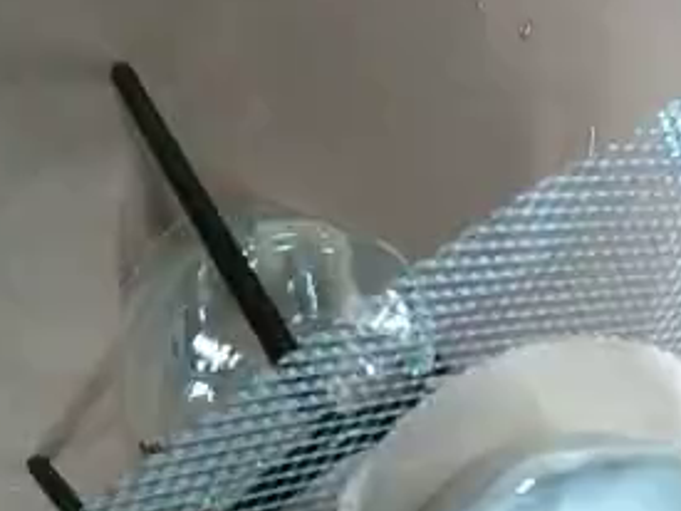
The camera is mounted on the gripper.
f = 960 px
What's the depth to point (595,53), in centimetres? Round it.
29 centimetres from the camera.

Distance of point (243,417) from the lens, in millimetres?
Point (243,417) sits about 139 millimetres away.

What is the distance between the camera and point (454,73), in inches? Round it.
Estimated at 11 inches.

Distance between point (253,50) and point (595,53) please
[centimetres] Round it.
~11 centimetres

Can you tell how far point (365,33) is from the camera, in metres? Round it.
0.26 metres, roughly.

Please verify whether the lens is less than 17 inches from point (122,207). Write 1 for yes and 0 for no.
1

